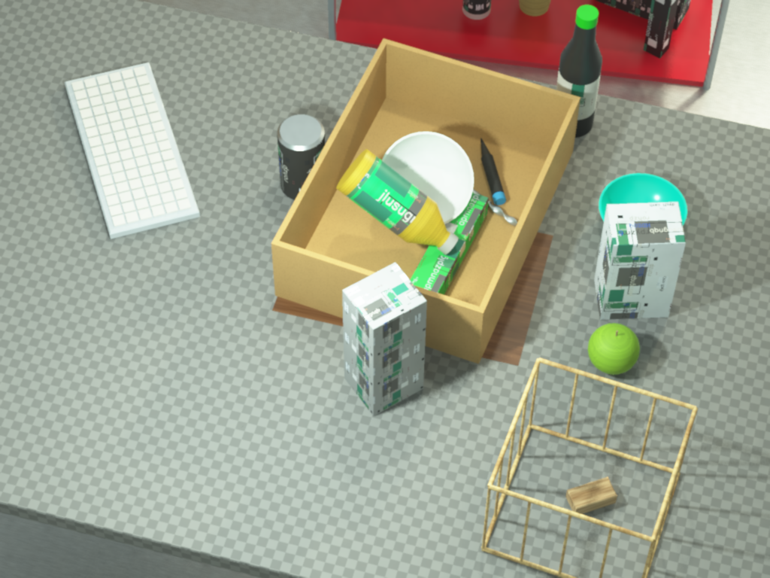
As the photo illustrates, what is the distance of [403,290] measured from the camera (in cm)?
229.2

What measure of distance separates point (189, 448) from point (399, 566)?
12.70 inches

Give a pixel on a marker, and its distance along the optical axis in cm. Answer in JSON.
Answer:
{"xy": [492, 175], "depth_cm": 263.7}

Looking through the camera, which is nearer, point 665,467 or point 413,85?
point 665,467

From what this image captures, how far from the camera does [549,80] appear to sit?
3888mm

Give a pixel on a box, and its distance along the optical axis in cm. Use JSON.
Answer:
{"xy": [384, 338], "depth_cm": 229.1}

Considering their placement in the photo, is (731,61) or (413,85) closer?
(413,85)

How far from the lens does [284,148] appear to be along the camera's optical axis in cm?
254.5

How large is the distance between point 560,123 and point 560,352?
1.178ft

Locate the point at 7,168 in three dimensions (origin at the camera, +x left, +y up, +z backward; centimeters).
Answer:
(54.9, 17.4, -266.6)

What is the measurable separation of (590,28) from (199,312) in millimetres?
667

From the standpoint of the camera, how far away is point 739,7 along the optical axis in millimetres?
4016

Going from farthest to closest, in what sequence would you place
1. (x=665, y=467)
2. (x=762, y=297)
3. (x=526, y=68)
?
1. (x=526, y=68)
2. (x=762, y=297)
3. (x=665, y=467)

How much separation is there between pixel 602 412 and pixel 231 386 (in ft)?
1.621

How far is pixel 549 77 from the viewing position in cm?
389.4

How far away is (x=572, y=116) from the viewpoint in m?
2.578

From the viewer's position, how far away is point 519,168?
2667mm

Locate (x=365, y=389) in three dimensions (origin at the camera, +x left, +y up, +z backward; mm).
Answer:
(26, -131, -2402)

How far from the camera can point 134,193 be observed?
8.595 ft
